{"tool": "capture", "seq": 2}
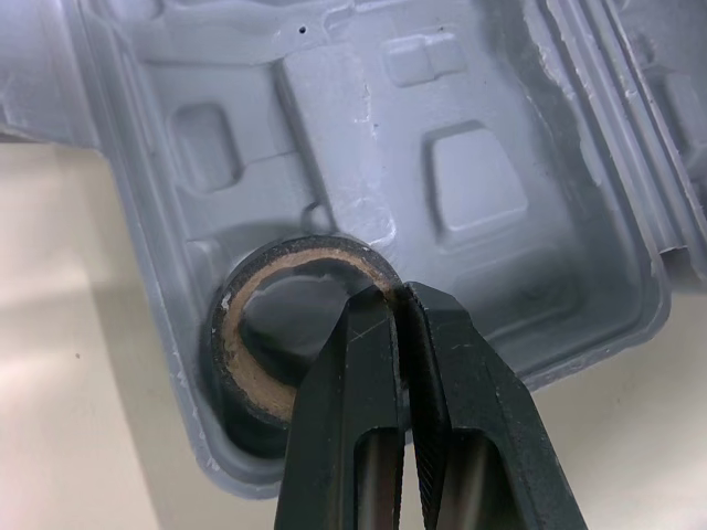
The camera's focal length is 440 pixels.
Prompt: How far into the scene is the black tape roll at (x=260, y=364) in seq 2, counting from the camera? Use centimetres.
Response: approx. 9.7 centimetres

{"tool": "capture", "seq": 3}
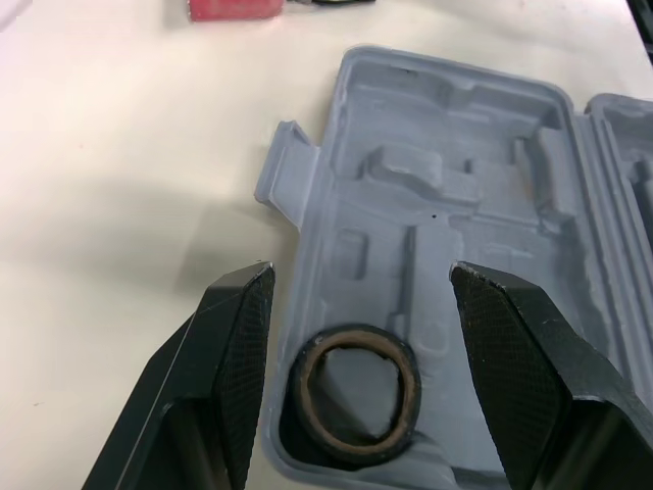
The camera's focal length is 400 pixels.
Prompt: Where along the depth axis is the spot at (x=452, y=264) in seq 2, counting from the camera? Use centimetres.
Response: approx. 11.4 centimetres

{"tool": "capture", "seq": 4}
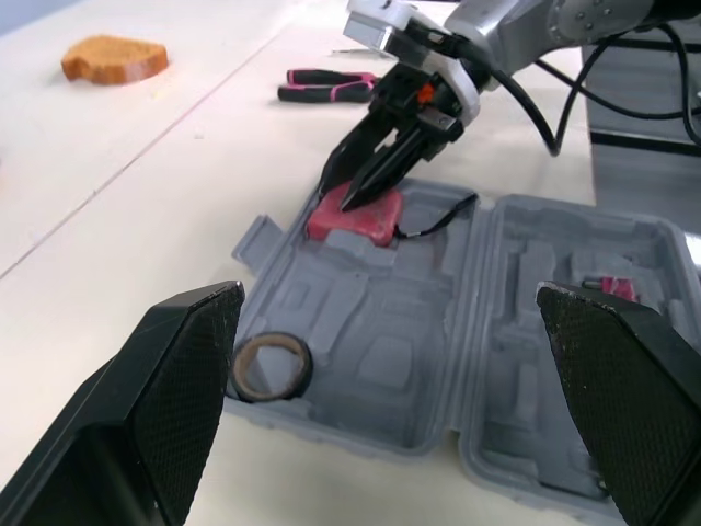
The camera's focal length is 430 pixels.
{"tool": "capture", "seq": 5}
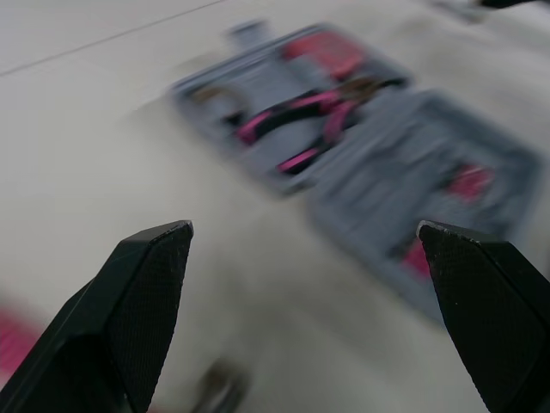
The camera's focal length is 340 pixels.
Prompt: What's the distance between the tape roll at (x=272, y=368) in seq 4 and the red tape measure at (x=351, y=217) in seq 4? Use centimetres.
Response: approx. 11.8 centimetres

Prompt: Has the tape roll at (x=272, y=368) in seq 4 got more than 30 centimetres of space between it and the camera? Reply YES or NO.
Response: NO

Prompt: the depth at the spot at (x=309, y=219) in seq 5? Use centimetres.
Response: approx. 21.5 centimetres

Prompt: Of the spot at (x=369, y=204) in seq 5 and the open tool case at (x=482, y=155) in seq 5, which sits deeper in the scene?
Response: the open tool case at (x=482, y=155) in seq 5

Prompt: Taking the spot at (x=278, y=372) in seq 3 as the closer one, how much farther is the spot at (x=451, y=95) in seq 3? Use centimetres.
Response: approx. 8.0 centimetres

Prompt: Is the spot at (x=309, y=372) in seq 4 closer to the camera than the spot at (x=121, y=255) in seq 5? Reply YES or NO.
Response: NO

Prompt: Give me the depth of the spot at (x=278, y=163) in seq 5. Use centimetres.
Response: approx. 22.7 centimetres

